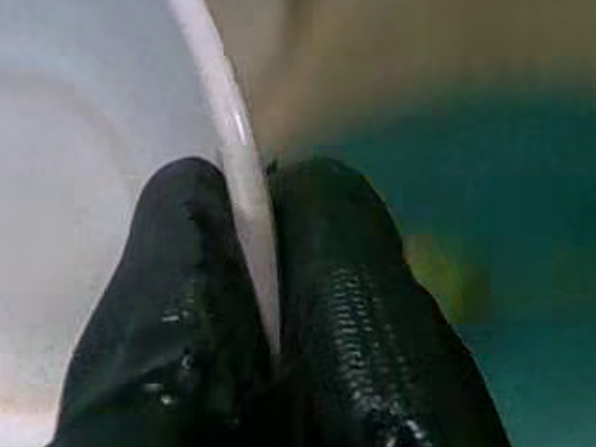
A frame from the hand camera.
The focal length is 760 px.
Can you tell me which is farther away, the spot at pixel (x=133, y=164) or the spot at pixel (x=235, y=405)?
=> spot at pixel (x=133, y=164)
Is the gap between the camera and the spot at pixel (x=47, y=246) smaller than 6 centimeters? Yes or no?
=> No.
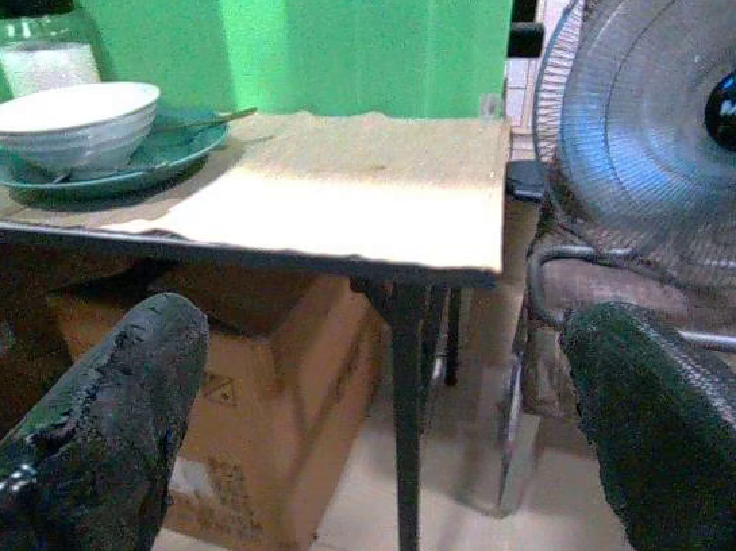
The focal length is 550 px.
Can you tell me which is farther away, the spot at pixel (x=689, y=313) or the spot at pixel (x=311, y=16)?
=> spot at pixel (x=689, y=313)
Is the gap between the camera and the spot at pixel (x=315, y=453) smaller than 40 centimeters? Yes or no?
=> No.
